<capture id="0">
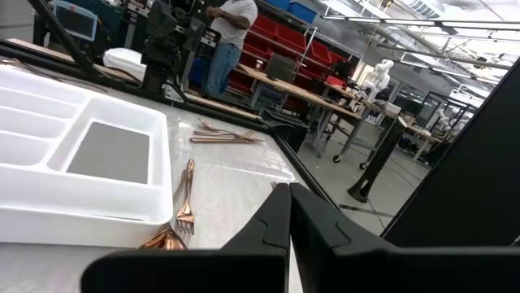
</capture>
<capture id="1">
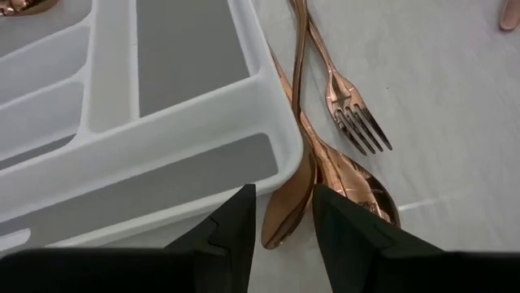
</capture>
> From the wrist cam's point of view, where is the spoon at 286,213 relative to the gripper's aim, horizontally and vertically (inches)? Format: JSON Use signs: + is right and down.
{"right_in": 0.1, "down_in": 0.8}
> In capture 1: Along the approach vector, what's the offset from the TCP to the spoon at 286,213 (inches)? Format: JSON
{"value_in": 0.6}
